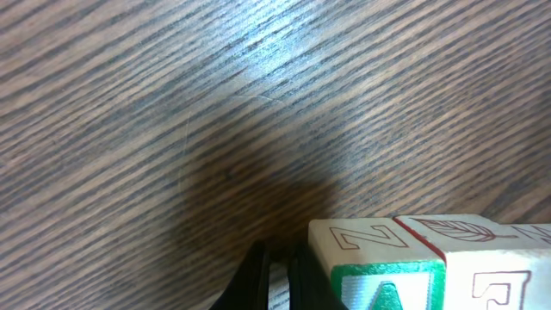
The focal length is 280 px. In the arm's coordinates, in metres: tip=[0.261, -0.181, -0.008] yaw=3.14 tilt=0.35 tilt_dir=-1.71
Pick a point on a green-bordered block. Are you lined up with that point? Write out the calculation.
Green-bordered block: pixel (385, 271)
Where the gripper would land: (274, 251)
Offset right in the picture ≈ 0.026 m
Offset up in the picture ≈ 0.008 m, ignoring height (the point only appears below the landing spot because of the viewpoint)
Picture right, in the arm's axes = (cos(yaw), sin(yaw)) = (cos(3.14), sin(3.14)) = (-1.000, 0.002)
Picture up, in the arm's axes = (-sin(yaw), cos(yaw)) = (-0.002, -1.000)
Move = offset right × picture right + offset up × picture up = 0.026 × (-1.000, 0.002) + 0.008 × (-0.002, -1.000) = (-0.026, -0.008) m
Goal = tip + move = (0.261, -0.181) + (-0.026, -0.008) = (0.235, -0.189) m
Distance to move = √((-0.026)² + (-0.008)²) = 0.027 m
Lined up (within 0.02 m)? 0.027 ≥ 0.02, so no
